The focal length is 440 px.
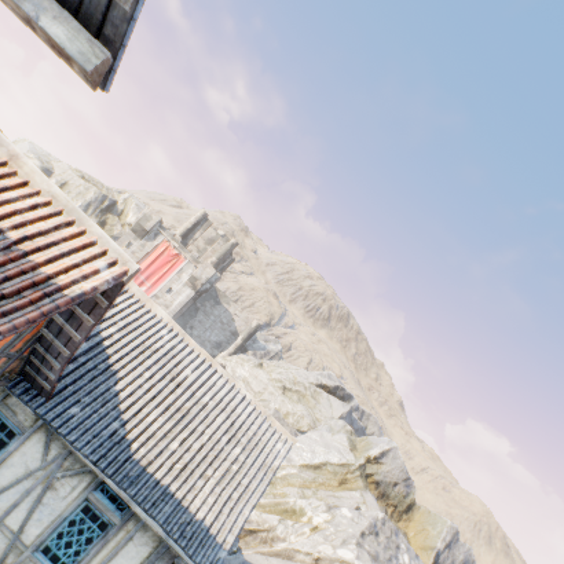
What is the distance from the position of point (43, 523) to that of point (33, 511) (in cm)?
29

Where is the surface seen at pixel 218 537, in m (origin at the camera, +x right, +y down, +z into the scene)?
(-1.25, 4.97, 7.97)

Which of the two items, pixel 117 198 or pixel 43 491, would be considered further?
pixel 117 198

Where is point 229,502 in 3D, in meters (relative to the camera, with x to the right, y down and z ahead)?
(-1.11, 4.60, 8.60)

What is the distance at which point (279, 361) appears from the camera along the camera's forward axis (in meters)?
46.4

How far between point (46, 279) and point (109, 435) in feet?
13.0

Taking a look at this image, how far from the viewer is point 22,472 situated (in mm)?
7653

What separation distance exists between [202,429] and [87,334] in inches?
144

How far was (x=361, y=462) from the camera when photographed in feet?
97.7

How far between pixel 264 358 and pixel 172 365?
117 ft

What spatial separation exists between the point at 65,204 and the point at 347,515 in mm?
20765

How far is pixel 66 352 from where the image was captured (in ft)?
23.4

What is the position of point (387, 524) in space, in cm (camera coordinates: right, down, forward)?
(546, 1276, 2206)

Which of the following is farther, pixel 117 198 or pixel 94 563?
pixel 117 198

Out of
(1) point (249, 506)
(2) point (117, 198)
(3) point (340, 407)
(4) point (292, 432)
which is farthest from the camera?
(2) point (117, 198)

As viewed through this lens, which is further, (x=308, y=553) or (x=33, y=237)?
(x=308, y=553)

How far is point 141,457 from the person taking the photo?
810cm

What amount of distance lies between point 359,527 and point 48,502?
56.3 feet

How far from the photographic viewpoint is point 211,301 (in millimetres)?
45665

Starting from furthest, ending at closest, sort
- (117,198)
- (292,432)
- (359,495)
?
(117,198)
(292,432)
(359,495)

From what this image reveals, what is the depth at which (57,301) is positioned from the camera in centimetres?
533

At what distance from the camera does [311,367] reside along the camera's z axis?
3036 inches

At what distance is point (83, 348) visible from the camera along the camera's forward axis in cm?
899
